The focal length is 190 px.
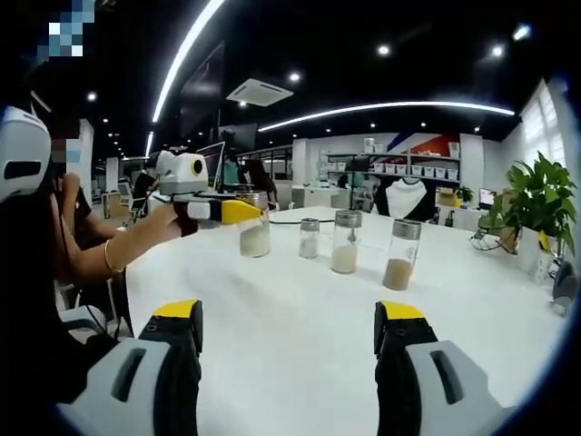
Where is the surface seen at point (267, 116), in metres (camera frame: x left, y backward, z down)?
(0.571, -4.688, -2.759)

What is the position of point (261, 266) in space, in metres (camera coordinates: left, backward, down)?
(0.056, -0.397, 0.104)

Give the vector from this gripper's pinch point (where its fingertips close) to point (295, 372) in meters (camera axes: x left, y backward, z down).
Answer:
(0.004, -0.018, 0.100)

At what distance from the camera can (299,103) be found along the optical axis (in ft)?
12.649

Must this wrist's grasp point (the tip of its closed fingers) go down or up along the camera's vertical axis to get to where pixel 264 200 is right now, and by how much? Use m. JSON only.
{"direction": "up", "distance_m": 0.078}

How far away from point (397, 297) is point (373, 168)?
5.261 metres

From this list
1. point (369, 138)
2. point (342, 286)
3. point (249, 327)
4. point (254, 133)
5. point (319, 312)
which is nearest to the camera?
point (249, 327)

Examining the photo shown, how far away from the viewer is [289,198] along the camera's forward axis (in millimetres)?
2749

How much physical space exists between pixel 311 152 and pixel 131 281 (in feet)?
19.225

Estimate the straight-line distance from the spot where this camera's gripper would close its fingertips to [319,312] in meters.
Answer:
0.150

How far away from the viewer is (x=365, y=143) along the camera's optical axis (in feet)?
15.633

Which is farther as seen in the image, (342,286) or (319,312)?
(342,286)

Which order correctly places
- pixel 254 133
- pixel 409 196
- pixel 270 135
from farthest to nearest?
pixel 270 135
pixel 254 133
pixel 409 196

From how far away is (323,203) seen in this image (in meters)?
3.786

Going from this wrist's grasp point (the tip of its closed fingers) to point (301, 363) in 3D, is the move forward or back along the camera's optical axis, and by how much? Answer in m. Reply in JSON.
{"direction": "forward", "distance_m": 0.030}

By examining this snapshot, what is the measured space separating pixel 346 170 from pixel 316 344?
4.128 metres

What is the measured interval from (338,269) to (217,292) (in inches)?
9.24

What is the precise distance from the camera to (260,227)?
0.252 metres

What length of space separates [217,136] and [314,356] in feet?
3.514

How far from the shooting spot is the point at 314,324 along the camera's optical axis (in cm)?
22.3

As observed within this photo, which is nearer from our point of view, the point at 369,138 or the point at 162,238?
the point at 162,238

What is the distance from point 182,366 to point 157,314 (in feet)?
0.136

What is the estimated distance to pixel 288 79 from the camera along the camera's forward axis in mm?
2675

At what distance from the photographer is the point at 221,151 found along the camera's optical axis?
818mm

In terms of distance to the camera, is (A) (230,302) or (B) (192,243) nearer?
(A) (230,302)

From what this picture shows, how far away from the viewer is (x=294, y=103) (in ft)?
12.649

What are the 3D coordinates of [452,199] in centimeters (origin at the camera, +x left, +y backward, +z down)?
(-237.5, -200.2, -26.9)
